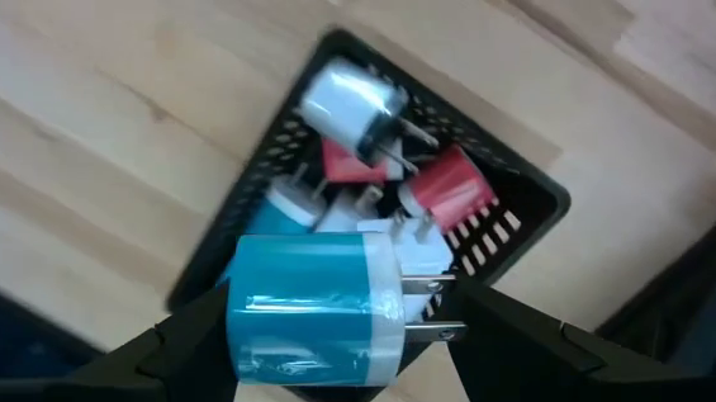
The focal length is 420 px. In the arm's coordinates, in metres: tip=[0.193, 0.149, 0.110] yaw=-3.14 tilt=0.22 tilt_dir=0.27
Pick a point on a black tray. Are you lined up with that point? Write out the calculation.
Black tray: at (527, 193)
Going straight down, the gripper lands at: (354, 296)
Offset right in the picture ~ 0.059 m
Offset up in the picture ~ 0.006 m
Picture right, in the arm's axes = (cos(yaw), sin(yaw)) = (cos(-3.14), sin(-3.14)) = (-1.000, -0.002)
Picture up, in the arm's axes = (-sin(yaw), cos(yaw)) = (0.002, -1.000)
Move = offset right * picture right + offset up * picture up = 0.059 * (-1.000, -0.002) + 0.006 * (0.002, -1.000) = (-0.059, -0.006) m
Target = tip + move = (0.193, 0.149) + (-0.059, -0.006) = (0.134, 0.143) m
Length of the move = sqrt((-0.059)**2 + (-0.006)**2) = 0.059 m
Lined up (within 0.02 m)? 0.059 >= 0.02, so no
